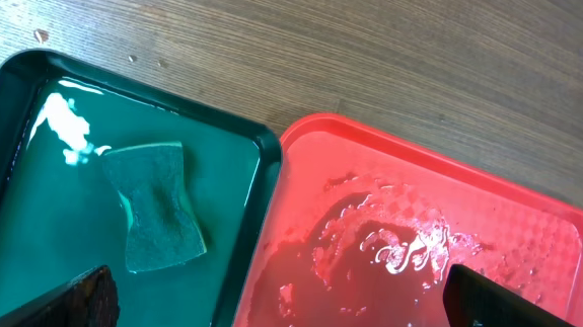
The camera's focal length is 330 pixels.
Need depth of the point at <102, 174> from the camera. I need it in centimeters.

23.9

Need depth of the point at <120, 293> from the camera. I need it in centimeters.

24.3

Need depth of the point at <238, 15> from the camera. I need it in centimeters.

27.2

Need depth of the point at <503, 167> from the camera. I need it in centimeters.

35.7

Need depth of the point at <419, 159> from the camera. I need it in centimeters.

31.5

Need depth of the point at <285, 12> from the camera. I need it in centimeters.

28.3

